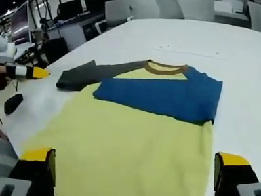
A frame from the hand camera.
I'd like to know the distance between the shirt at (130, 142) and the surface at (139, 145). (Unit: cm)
2

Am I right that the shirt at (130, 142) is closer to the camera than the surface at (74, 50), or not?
yes

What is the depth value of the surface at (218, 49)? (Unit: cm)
46

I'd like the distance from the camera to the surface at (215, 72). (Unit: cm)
35

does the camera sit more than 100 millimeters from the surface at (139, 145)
yes

